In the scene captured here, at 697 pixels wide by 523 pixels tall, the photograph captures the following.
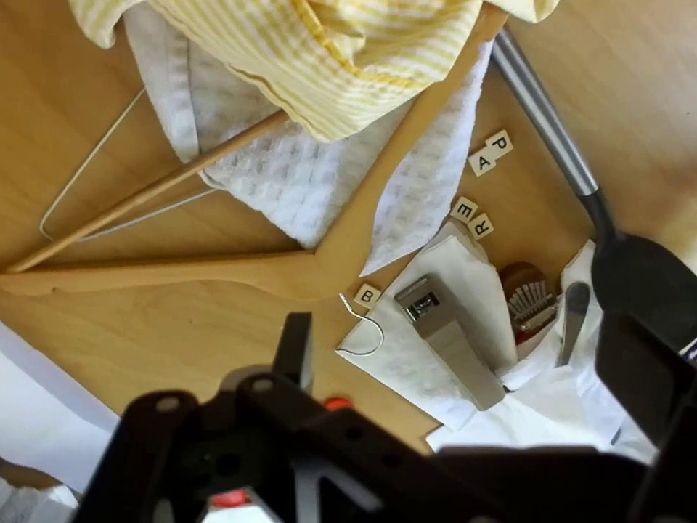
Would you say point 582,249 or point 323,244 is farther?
point 582,249

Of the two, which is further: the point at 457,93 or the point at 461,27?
the point at 457,93

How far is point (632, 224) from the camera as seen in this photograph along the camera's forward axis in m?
0.493

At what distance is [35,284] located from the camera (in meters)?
0.414

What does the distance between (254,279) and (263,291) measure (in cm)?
1.8

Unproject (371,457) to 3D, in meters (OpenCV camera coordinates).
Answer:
(0.004, 0.031, 0.085)

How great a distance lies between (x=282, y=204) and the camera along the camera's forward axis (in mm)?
411

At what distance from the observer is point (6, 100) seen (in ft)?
1.236

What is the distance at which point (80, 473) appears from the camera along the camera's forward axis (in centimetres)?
46.2

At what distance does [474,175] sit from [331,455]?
1.293ft

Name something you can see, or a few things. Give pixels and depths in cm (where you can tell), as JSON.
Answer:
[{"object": "light-wood bench", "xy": [181, 341], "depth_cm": 45.7}, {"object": "wooden triangular clothes hanger", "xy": [195, 271]}, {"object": "white waffle-textured towel", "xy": [296, 181], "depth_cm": 41.0}, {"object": "yellow-and-white striped cloth", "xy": [356, 50], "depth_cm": 30.1}]

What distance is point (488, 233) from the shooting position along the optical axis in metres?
0.472

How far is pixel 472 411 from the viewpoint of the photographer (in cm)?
52.4

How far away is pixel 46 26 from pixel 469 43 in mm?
290

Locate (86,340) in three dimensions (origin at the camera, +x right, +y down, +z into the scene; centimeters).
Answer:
(-21.7, 6.5, 44.5)

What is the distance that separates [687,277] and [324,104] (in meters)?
0.373

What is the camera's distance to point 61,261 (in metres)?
0.421

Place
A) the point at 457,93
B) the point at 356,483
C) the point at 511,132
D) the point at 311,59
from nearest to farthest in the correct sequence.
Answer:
the point at 356,483, the point at 311,59, the point at 457,93, the point at 511,132
